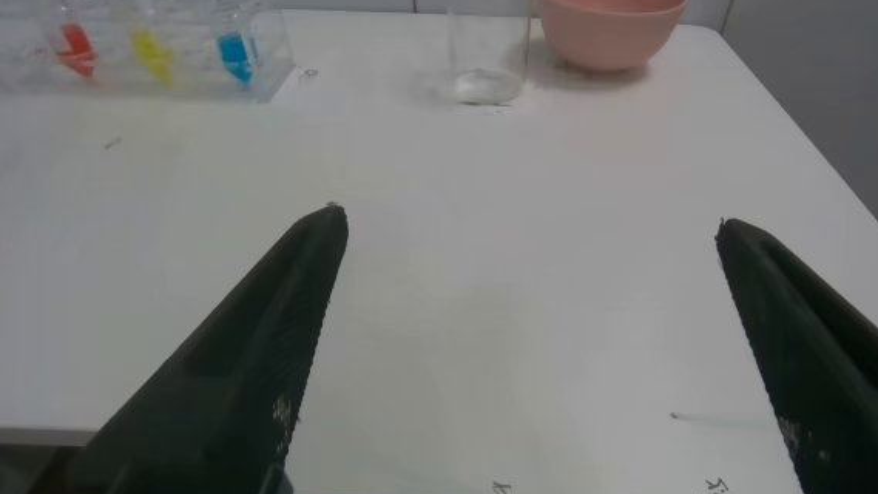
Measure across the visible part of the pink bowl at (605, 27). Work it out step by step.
Real size ≈ 12.5 cm
Edge pixels: (542, 20), (676, 20)
Size in the image = 676 − 542 = 134 px
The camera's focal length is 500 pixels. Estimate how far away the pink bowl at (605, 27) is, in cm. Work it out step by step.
Depth = focal length × real size ÷ size in the image = 500 × 12.5 ÷ 134 = 46.6 cm
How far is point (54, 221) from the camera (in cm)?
33.2
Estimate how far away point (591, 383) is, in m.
0.25
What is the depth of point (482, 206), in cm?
35.3
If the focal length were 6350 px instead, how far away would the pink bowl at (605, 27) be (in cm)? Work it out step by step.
Depth = focal length × real size ÷ size in the image = 6350 × 12.5 ÷ 134 = 592.4 cm
